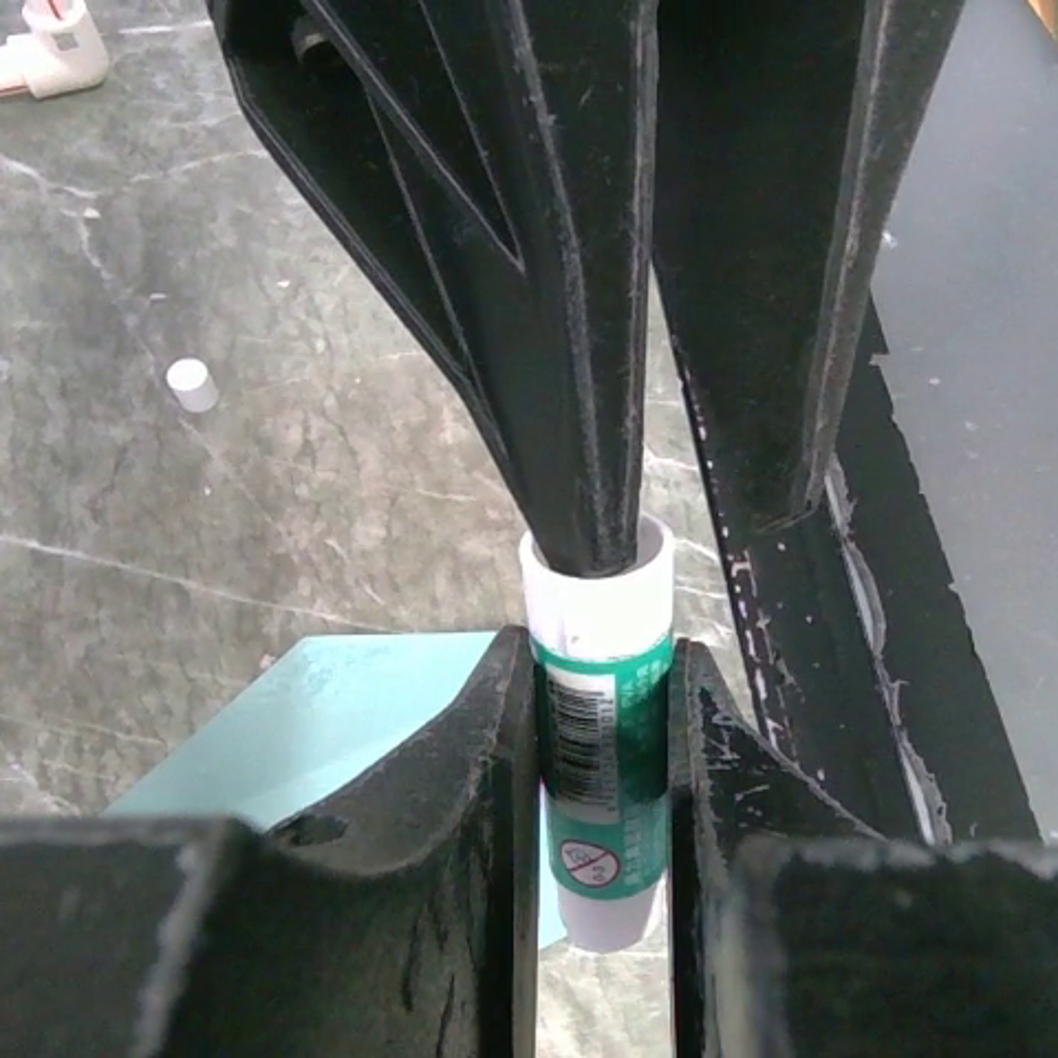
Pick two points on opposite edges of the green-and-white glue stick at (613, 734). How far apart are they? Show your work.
Actual span ~ 1.3 cm
Opposite edges: (541, 741), (667, 730)
Span in pixels = sqrt((667 - 541)**2 + (741 - 730)**2) = 126 px
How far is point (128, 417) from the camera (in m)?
0.489
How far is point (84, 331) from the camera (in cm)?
50.8
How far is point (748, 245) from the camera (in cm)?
11.6
